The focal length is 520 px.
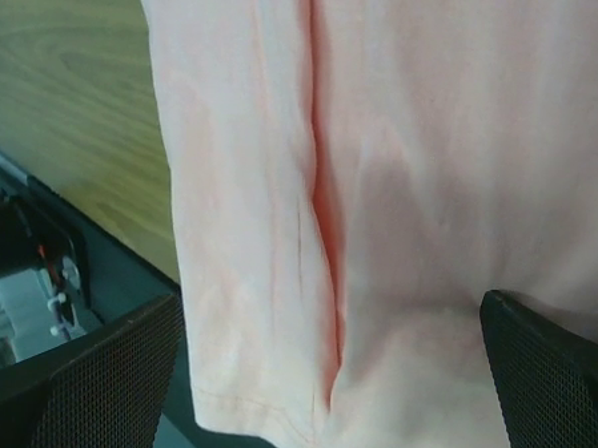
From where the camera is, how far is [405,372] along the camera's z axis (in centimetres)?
16.9

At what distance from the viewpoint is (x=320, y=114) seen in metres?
0.171

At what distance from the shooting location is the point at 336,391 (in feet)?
0.615

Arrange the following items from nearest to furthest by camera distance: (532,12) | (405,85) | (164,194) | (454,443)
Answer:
(532,12)
(405,85)
(454,443)
(164,194)

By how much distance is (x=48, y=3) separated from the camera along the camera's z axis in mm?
313

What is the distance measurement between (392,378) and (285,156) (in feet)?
0.272

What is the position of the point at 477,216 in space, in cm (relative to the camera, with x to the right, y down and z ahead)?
(4.8, -0.2, 13.8)

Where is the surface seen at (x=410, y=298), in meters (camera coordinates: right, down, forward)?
(0.035, 0.023, 0.160)

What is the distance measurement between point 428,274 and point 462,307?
1.4 centimetres

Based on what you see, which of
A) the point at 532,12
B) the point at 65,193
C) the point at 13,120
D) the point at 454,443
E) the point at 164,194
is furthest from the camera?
the point at 13,120

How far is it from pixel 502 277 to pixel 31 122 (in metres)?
0.384

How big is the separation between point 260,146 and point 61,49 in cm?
19.5

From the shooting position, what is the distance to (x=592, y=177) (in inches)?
4.47

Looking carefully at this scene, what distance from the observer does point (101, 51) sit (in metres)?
0.281

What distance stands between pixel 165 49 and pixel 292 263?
0.331ft

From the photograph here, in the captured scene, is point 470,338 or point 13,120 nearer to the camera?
point 470,338

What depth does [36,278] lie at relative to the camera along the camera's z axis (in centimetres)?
55.9

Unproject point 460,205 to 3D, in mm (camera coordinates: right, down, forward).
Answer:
(44, -5, 141)

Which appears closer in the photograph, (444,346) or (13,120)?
(444,346)

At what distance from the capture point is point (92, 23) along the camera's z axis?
0.279m

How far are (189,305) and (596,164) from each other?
0.185 meters

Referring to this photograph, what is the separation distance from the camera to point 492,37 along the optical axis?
4.86 inches

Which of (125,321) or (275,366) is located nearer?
(125,321)
